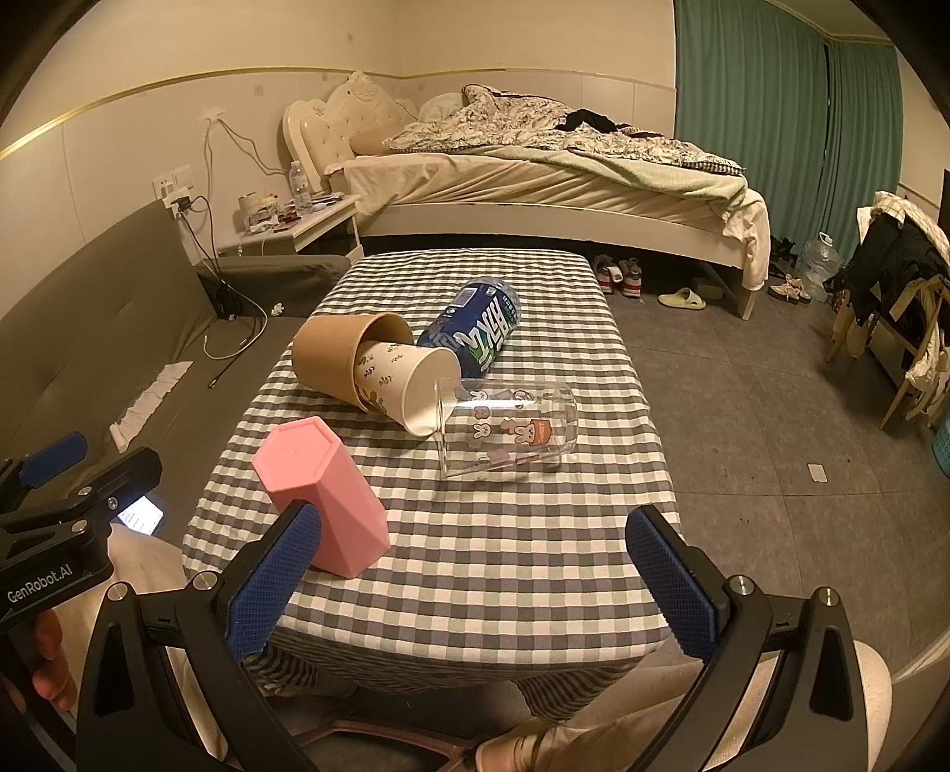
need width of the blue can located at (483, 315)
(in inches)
2.4 inches
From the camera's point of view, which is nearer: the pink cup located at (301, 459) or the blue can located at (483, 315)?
the pink cup
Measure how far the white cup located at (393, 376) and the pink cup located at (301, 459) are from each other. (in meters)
0.112 meters
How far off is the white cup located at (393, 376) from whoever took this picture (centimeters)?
26.8 centimeters
